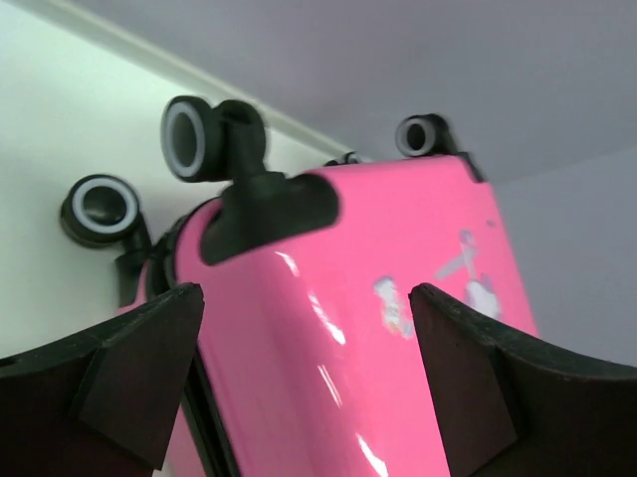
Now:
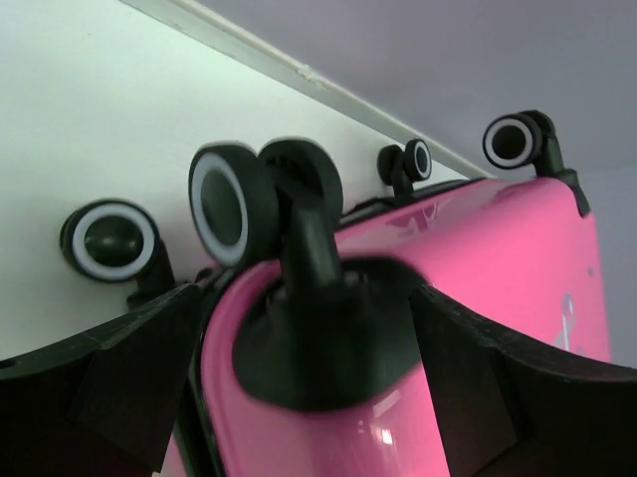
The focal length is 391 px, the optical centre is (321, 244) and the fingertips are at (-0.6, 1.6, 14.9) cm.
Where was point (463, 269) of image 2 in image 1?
[372, 191]
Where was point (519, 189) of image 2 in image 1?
[421, 158]
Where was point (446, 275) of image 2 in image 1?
[356, 192]
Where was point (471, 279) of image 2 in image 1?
[379, 201]
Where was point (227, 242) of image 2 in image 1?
[188, 164]
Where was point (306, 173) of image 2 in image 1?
[240, 116]
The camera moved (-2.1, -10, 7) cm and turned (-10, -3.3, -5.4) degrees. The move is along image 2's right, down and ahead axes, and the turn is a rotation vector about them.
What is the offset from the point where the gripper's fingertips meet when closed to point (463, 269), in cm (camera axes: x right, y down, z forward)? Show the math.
Same point in image 1: (372, 191)
Lens distortion: small
Corrected for the turn = (372, 191) rotated by (10, 3.3, 5.4) degrees = (406, 125)
Parallax in y = 125 − 269 = -144 px
Pixels from centre = 125 − 244 = -119 px
Depth = (focal length × move down − pixels from centre × move ahead) ÷ parallax = (391 × (-10) − (-119) × 7) ÷ (-144) = (-3910 − (-833)) ÷ (-144) = -3077 ÷ (-144) = 21.4 cm
Right of the camera = (x − centre x) × depth ÷ focal length = (463 − 321) × 21.4 ÷ 391 = 7.8 cm
Down from the camera = (y − centre y) × depth ÷ focal length = (269 − 244) × 21.4 ÷ 391 = 1.4 cm
Offset = (right, down, depth) − fingertips = (7.8, 1.4, 21.4) − (-0.6, 1.6, 14.9) = (8.4, -0.2, 6.5) cm
Between the fingers? no
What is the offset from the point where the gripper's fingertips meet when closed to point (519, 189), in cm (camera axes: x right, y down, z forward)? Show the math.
Same point in image 1: (421, 158)
Lens distortion: small
Corrected for the turn = (421, 158) rotated by (10, 3.3, 5.4) degrees = (463, 93)
Parallax in y = 93 − 189 = -96 px
Pixels from centre = 93 − 244 = -151 px
Depth = (focal length × move down − pixels from centre × move ahead) ÷ parallax = (391 × (-10) − (-151) × 7) ÷ (-96) = (-3910 − (-1057)) ÷ (-96) = -2853 ÷ (-96) = 29.7 cm
Right of the camera ≈ 15.2 cm
Down from the camera ≈ -4.2 cm
Offset = (right, down, depth) − fingertips = (15.2, -4.2, 29.7) − (-0.6, 1.6, 14.9) = (15.8, -5.8, 14.8) cm
Between the fingers? no
